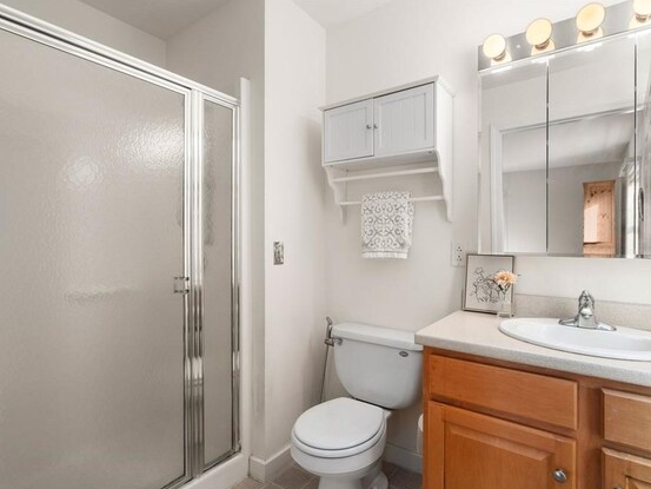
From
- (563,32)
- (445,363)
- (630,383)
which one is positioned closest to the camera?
(630,383)

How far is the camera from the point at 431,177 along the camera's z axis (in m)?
1.78

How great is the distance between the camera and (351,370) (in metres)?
1.81

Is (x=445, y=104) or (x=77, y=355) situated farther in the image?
(x=445, y=104)

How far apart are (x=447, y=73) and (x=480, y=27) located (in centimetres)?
23

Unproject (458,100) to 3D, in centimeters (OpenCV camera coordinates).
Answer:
(65, -70, 170)

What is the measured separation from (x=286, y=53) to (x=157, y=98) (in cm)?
76

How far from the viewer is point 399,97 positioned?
5.44 feet

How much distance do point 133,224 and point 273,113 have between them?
0.89 metres

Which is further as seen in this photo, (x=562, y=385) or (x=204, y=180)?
(x=204, y=180)

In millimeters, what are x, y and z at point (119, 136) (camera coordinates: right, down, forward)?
(-822, -433, 1451)

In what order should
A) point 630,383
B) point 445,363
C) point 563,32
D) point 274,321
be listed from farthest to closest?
point 274,321
point 563,32
point 445,363
point 630,383

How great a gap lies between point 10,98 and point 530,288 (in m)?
2.06

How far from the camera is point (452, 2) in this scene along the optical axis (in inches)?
67.4

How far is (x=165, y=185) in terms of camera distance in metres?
1.59

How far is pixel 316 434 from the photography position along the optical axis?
1.44 meters

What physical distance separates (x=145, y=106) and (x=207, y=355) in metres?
1.16

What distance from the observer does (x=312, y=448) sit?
1.37 meters

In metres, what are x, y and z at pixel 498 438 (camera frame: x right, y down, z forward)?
(0.55, 0.62, 1.10)

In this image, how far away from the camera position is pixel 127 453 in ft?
4.83

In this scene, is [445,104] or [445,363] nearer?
[445,363]

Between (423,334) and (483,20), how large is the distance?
4.83 feet

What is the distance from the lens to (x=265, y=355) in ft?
6.03
